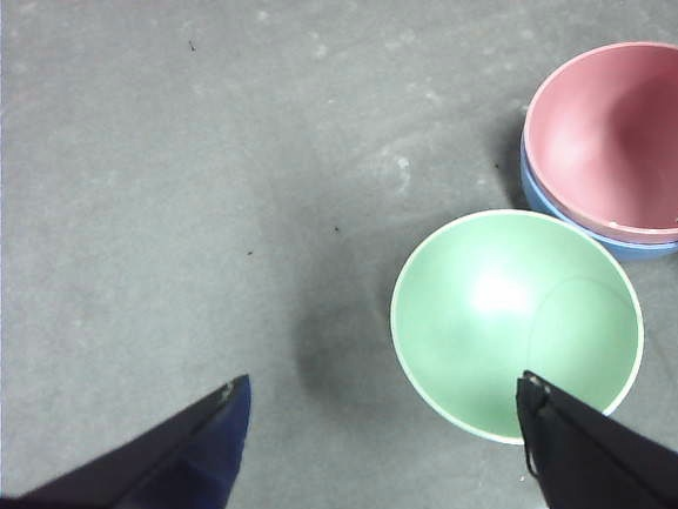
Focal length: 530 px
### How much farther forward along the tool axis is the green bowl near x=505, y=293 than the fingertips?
Around 24.4 centimetres

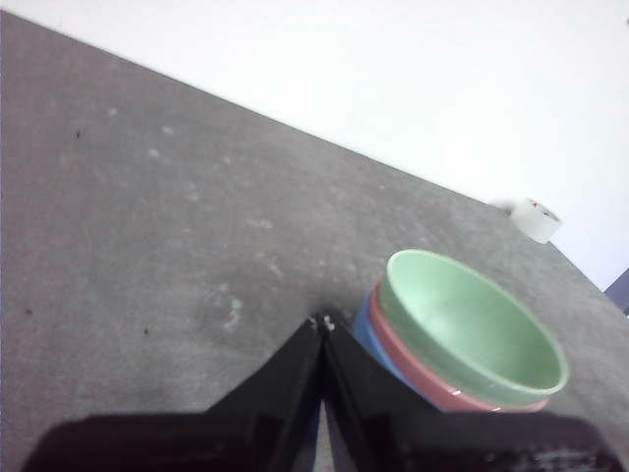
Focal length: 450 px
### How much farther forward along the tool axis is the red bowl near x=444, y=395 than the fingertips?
Around 10.8 centimetres

